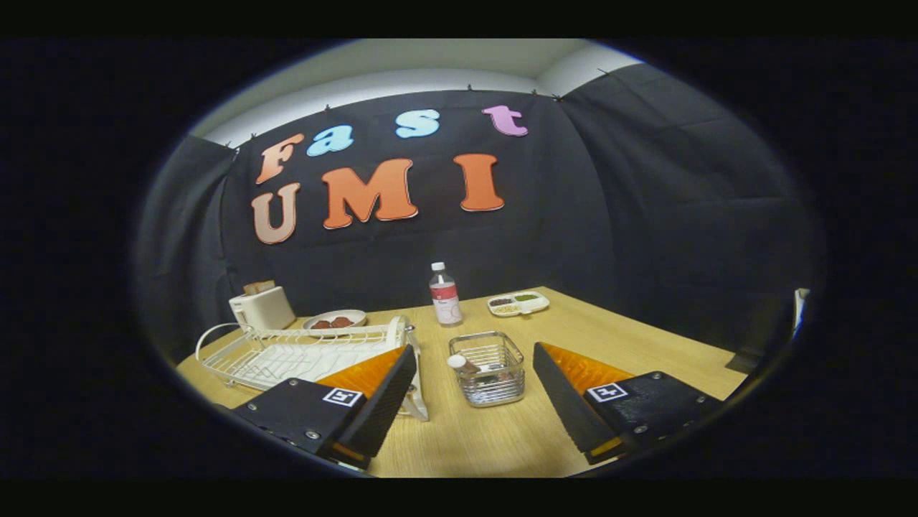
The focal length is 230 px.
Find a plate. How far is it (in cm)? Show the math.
Pixel: (518, 307)
Opposite edges: (488, 307), (547, 299)
Apparent span = sqrt((547 - 488)^2 + (307 - 299)^2) = 60 px
Physical span ≈ 15.7 cm
Depth = focal length * physical span / apparent span = 230 * 15.7 / 60 = 60.2 cm
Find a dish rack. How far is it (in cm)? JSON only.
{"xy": [320, 357], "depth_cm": 37.6}
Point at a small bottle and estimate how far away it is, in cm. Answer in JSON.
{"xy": [445, 293], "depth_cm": 52.3}
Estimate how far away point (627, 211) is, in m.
0.748
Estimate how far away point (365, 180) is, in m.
0.744
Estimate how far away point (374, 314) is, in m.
0.752
